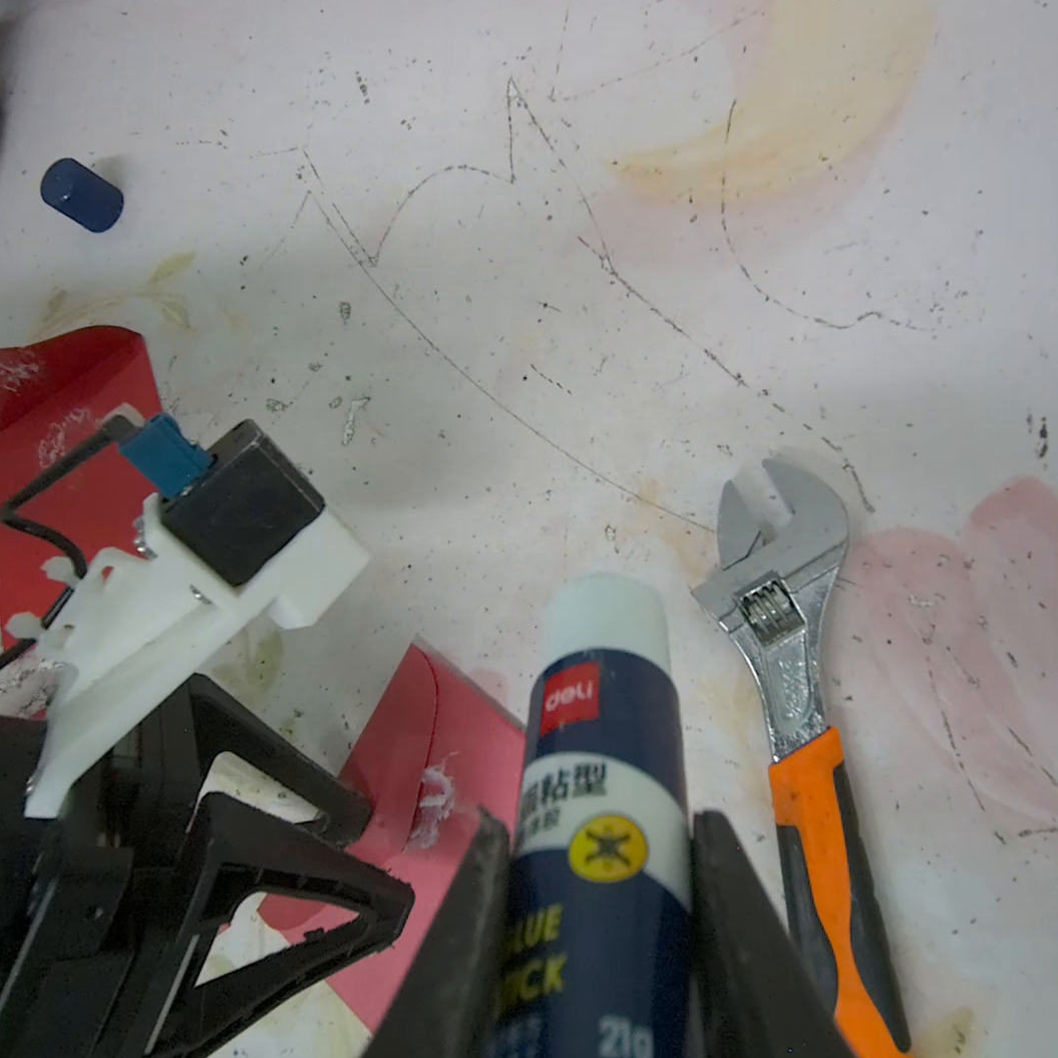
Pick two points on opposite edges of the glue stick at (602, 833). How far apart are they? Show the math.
Physical size ≈ 2.2 cm
Edges: (517, 828), (688, 838)
Size in the image = sqrt((688 - 517)^2 + (838 - 828)^2) = 171 px
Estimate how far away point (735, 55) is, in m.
0.280
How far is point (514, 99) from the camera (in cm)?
30.4
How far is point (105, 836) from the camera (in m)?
0.157
